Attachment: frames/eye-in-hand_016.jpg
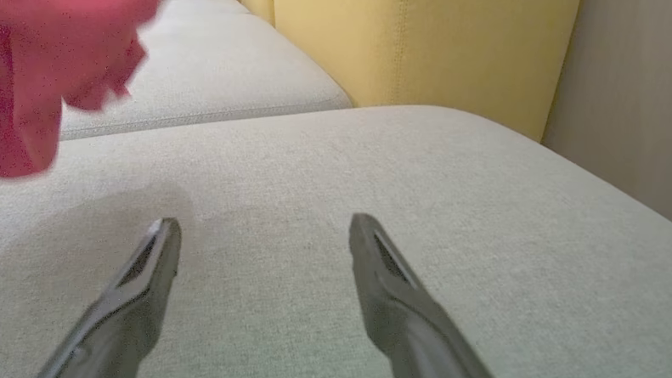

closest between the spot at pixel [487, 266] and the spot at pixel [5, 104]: the spot at pixel [5, 104]
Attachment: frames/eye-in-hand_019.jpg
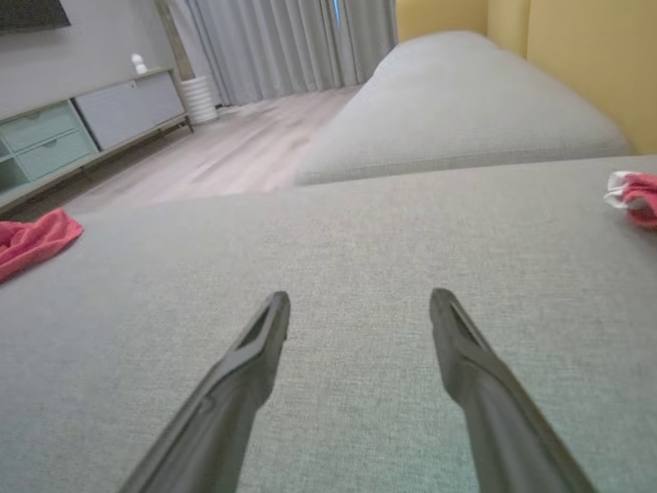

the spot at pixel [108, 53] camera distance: 108.5 inches
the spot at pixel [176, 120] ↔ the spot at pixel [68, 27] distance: 33.3 inches
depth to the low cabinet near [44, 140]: 78.2 inches
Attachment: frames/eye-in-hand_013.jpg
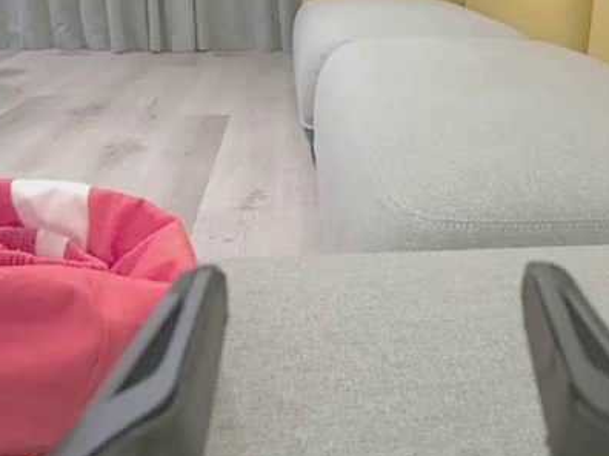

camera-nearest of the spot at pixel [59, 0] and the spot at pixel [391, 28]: the spot at pixel [391, 28]
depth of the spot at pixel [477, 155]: 29.5 inches
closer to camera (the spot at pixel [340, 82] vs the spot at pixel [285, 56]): the spot at pixel [340, 82]
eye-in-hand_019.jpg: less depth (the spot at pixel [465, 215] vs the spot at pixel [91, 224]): the spot at pixel [465, 215]
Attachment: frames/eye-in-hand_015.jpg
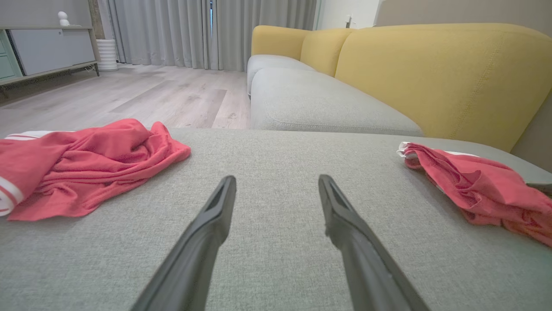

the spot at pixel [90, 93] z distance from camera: 69.5 inches
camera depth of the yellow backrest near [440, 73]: 27.5 inches
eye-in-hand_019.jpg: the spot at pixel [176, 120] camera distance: 115.5 inches
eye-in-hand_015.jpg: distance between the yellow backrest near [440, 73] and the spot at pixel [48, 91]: 108.9 inches
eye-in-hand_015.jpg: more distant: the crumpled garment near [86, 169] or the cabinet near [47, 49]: the cabinet
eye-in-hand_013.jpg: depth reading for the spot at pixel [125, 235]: 14.3 inches
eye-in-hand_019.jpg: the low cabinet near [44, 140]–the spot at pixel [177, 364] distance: 93.6 inches
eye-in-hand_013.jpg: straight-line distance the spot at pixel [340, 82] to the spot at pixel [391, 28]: 21.0 inches
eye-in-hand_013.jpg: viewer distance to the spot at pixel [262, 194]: 69.1 inches
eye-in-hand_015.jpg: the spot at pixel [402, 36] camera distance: 35.9 inches
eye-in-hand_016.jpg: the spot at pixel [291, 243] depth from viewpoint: 10.9 inches
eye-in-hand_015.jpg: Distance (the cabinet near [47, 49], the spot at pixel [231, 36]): 89.4 inches
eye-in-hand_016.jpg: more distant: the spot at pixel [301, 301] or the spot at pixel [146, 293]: the spot at pixel [301, 301]
